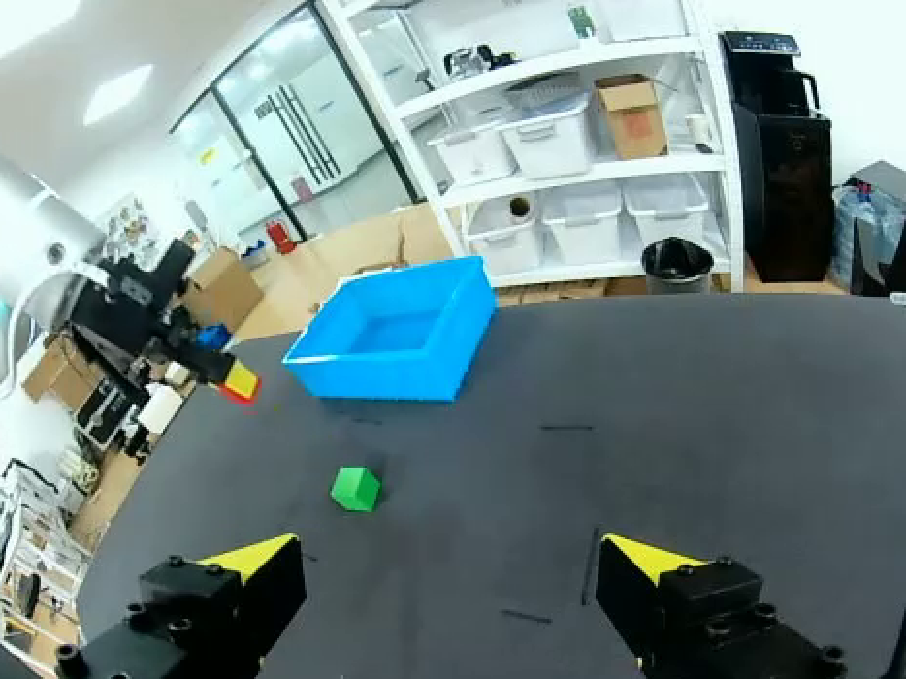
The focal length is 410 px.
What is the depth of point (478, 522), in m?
0.312
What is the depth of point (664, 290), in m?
1.181
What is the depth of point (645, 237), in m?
1.302
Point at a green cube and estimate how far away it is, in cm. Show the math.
Pixel: (355, 487)
Opposite edges: (330, 489), (379, 489)
Size in the image = 379 − 330 = 49 px
Actual size ≈ 4.5 cm
Depth = focal length × actual size ÷ size in the image = 410 × 4.5 ÷ 49 = 37.7 cm
